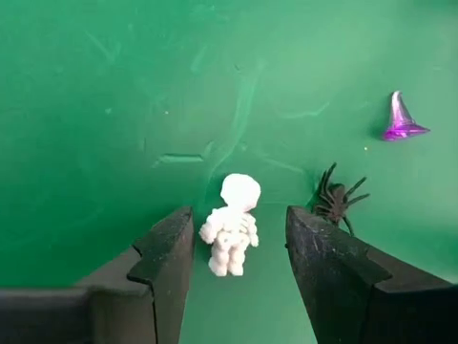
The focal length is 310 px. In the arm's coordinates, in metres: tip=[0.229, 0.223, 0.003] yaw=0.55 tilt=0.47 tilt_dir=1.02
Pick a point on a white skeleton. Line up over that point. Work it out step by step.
White skeleton: pixel (231, 235)
Going straight down, the gripper lands at: (244, 220)
Error right in the picture ≈ -0.005 m
Error up in the picture ≈ -0.005 m
Picture right, in the arm's axes = (cos(yaw), sin(yaw)) = (cos(0.55), sin(0.55)) = (0.853, 0.523)
Picture up, in the arm's axes = (-sin(yaw), cos(yaw)) = (-0.523, 0.853)
Move = error right · picture right + error up · picture up = -0.005 · (0.853, 0.523) + (-0.005) · (-0.523, 0.853) = (-0.002, -0.007) m
Target = tip + move = (0.229, 0.223) + (-0.002, -0.007) = (0.227, 0.216) m
Length of the move = √((-0.002)² + (-0.007)²) = 0.007 m
Lined up before the move (within 0.02 m)? 0.007 < 0.02, so yes
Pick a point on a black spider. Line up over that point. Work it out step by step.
Black spider: pixel (336, 203)
Going straight down, the gripper lands at: (244, 220)
Error right in the picture ≈ 0.045 m
Error up in the picture ≈ 0.001 m
Picture right, in the arm's axes = (cos(yaw), sin(yaw)) = (cos(0.55), sin(0.55)) = (0.853, 0.523)
Picture up, in the arm's axes = (-sin(yaw), cos(yaw)) = (-0.523, 0.853)
Move = error right · picture right + error up · picture up = 0.045 · (0.853, 0.523) + 0.001 · (-0.523, 0.853) = (0.038, 0.024) m
Target = tip + move = (0.229, 0.223) + (0.038, 0.024) = (0.267, 0.247) m
Length of the move = √(0.038² + 0.024²) = 0.045 m
Lined up before the move (within 0.02 m)? 0.045 ≥ 0.02, so no
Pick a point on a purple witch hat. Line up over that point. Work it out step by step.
Purple witch hat: pixel (403, 118)
Going straight down, the gripper lands at: (244, 220)
Error right in the picture ≈ 0.084 m
Error up in the picture ≈ 0.036 m
Picture right, in the arm's axes = (cos(yaw), sin(yaw)) = (cos(0.55), sin(0.55)) = (0.853, 0.523)
Picture up, in the arm's axes = (-sin(yaw), cos(yaw)) = (-0.523, 0.853)
Move = error right · picture right + error up · picture up = 0.084 · (0.853, 0.523) + 0.036 · (-0.523, 0.853) = (0.053, 0.075) m
Target = tip + move = (0.229, 0.223) + (0.053, 0.075) = (0.282, 0.298) m
Length of the move = √(0.053² + 0.075²) = 0.092 m
Lined up before the move (within 0.02 m)? 0.092 ≥ 0.02, so no
